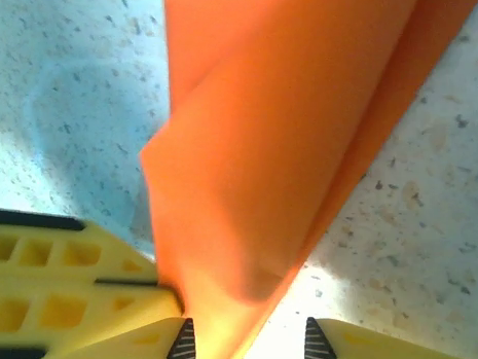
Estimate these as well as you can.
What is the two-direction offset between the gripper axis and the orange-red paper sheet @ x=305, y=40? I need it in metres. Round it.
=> 0.01 metres right; 0.06 metres up
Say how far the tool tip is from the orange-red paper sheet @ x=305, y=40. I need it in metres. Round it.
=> 0.07 metres
